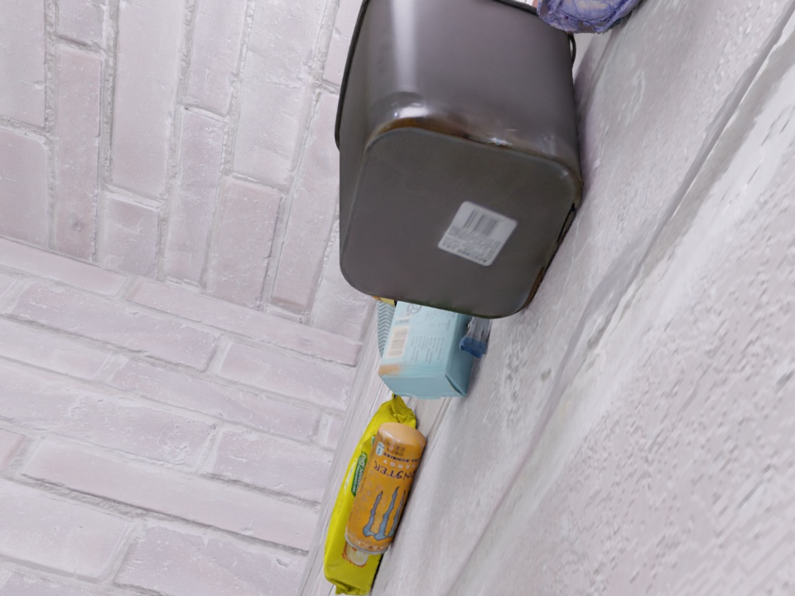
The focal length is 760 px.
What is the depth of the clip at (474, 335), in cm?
70.8
